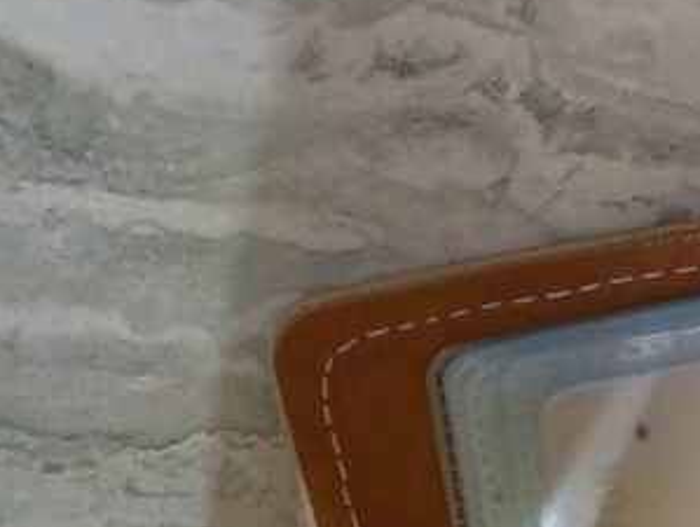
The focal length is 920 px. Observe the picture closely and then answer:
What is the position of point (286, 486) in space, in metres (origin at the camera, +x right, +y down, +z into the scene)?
(-0.006, 0.021, 0.088)

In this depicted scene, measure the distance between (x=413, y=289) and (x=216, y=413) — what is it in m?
0.021

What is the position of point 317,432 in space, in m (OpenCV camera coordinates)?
(-0.003, 0.015, 0.082)

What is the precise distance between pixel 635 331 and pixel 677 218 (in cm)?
1.1

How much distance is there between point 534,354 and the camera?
0.252 feet

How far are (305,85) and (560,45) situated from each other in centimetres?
2.1

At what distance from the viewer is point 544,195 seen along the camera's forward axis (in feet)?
0.256

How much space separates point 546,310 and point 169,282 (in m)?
0.032

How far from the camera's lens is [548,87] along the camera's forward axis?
74 millimetres

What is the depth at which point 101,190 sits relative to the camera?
75 millimetres

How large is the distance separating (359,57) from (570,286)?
0.026 metres

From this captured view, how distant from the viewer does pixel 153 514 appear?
87mm

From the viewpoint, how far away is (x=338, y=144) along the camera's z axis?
7.5 cm

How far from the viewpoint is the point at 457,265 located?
79 mm

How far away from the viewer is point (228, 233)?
0.253 ft

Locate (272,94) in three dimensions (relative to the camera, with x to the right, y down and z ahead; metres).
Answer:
(-0.006, -0.013, 0.073)

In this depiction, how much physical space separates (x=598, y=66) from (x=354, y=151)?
2.1 centimetres

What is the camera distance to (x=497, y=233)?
0.079 meters
